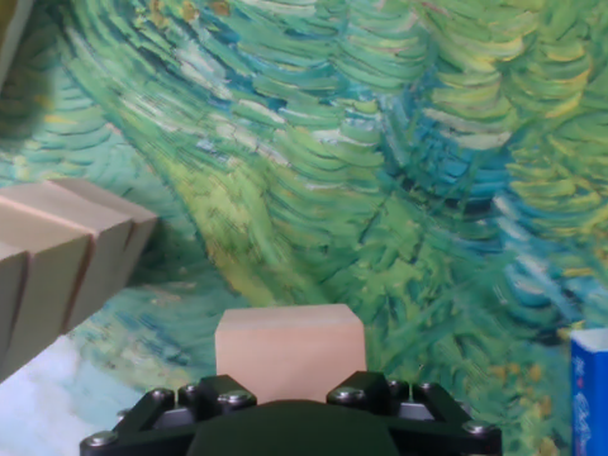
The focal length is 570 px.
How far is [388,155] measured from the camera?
396 millimetres

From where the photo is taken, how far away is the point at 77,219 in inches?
11.50

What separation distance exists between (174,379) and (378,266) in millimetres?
167

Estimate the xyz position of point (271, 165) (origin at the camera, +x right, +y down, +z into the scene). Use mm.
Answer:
(-22, -44, 396)

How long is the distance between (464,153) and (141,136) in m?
0.223

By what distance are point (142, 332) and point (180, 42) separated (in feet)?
0.668

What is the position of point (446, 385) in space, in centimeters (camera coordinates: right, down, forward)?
(10.2, 11.3, 41.3)

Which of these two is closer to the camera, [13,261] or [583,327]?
[13,261]

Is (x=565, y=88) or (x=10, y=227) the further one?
(x=565, y=88)

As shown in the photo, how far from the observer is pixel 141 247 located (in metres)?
0.389

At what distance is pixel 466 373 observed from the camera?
0.412m

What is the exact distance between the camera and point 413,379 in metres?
0.412

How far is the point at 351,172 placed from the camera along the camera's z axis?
396mm

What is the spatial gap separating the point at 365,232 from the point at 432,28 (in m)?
0.145

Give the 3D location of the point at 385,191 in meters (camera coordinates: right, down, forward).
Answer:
(0.057, -0.025, 0.399)

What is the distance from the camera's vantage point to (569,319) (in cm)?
40.9

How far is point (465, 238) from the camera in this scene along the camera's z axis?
15.83 inches

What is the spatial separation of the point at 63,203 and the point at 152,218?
0.250 ft

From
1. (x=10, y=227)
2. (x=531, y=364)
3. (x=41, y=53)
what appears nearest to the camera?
(x=10, y=227)

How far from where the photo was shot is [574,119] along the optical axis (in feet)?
1.297

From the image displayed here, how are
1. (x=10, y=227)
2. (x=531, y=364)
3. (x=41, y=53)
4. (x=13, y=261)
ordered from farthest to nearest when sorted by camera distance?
1. (x=531, y=364)
2. (x=41, y=53)
3. (x=10, y=227)
4. (x=13, y=261)

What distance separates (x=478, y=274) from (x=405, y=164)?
93 mm
